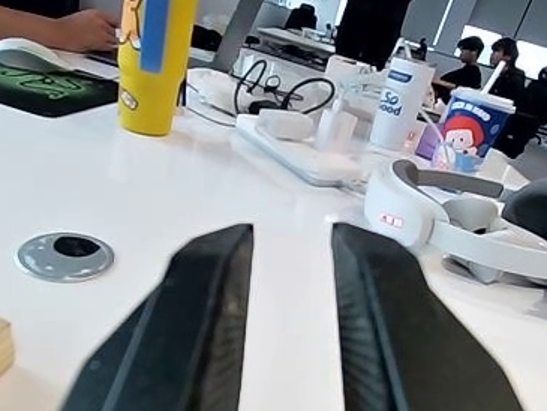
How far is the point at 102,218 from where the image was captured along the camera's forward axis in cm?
36.4

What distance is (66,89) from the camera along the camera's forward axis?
2.255 feet

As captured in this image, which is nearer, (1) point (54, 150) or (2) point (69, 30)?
(1) point (54, 150)

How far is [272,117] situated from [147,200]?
26.7 centimetres

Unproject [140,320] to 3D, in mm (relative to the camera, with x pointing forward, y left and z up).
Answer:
(68, 20, -17)

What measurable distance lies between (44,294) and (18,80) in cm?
51.4

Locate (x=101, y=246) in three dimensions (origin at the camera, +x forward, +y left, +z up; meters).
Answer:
(0.320, 0.121, -0.029)

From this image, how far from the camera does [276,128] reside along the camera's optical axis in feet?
2.072

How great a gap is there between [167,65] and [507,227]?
43.3 centimetres

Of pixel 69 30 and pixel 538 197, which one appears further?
pixel 69 30

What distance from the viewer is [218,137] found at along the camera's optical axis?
67.4 cm

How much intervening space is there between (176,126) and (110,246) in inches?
14.50

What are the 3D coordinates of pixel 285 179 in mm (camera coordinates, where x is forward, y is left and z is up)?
(576, -15, 33)

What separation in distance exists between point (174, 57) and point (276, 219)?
0.253 meters

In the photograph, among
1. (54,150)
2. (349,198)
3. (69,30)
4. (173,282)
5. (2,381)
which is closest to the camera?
(173,282)

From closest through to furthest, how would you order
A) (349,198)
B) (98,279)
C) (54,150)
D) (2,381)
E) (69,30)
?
(2,381) → (98,279) → (54,150) → (349,198) → (69,30)

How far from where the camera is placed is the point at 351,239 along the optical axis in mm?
85

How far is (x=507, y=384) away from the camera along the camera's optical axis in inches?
2.37

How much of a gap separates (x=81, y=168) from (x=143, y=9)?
0.666 feet

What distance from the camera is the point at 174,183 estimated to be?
0.464 meters

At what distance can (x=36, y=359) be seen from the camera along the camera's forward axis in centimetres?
22.1

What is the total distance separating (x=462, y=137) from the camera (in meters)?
0.671
